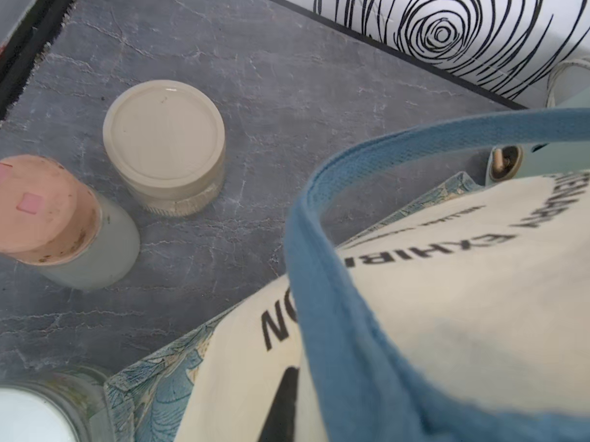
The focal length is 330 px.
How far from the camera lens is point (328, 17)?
15.98 inches

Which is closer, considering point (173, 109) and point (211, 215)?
point (173, 109)

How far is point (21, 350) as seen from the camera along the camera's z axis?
0.24m

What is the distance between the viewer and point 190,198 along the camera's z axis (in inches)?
9.67

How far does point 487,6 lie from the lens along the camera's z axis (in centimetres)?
35.7

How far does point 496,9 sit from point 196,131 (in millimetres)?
365

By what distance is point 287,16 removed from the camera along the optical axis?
1.207 feet

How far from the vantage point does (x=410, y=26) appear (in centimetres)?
39.6

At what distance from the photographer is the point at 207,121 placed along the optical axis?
23.7cm

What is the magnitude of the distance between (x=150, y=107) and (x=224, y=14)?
18.3cm

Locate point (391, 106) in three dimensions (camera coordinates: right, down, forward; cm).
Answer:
(11.2, -12.5, 37.1)

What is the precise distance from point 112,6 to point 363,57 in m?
0.27

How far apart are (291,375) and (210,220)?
0.22m

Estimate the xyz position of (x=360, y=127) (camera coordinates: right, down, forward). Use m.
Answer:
(0.072, -0.097, 0.354)

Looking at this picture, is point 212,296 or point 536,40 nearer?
point 212,296

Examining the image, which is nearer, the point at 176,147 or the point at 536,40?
the point at 176,147

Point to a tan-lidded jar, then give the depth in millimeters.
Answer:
[164,145], 227 millimeters

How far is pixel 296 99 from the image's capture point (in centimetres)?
34.5

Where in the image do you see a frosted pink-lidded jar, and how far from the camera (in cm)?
[35,210], 16.4 cm
